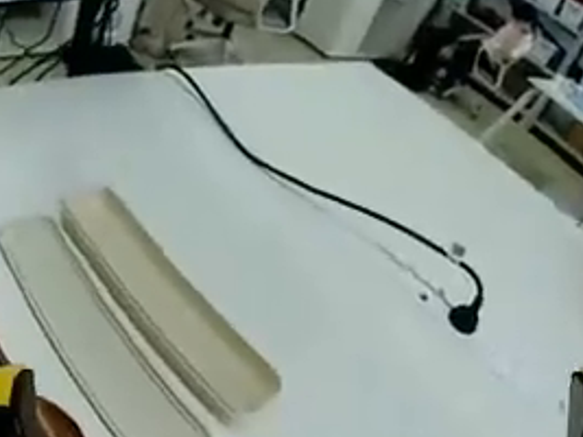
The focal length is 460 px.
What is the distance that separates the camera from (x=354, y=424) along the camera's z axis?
349 millimetres

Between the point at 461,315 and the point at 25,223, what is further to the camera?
the point at 461,315

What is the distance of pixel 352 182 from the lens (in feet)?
2.086

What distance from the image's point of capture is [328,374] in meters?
0.379

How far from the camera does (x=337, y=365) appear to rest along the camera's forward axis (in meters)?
0.389

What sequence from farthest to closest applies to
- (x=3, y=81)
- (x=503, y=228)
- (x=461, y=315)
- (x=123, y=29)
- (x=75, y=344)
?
(x=123, y=29) → (x=3, y=81) → (x=503, y=228) → (x=461, y=315) → (x=75, y=344)

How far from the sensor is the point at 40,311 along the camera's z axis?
306 millimetres

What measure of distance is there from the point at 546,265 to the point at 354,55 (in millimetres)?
3288

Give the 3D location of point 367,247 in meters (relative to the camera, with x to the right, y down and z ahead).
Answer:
(0.089, 0.035, 0.537)

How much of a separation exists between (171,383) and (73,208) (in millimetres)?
175

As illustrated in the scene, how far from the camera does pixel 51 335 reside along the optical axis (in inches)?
11.69

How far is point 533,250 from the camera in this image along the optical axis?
2.375 ft

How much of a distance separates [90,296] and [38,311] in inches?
1.80

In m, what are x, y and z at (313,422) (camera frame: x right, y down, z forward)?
(0.017, 0.161, 0.338)

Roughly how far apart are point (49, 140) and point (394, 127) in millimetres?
623

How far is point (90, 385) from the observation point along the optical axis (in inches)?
11.19

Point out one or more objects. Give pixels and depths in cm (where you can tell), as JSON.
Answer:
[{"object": "black cable", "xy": [365, 210]}, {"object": "cutlery case", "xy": [99, 344], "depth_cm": 31.1}, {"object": "white counter", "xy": [335, 383], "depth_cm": 37.4}]

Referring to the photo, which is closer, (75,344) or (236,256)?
(75,344)
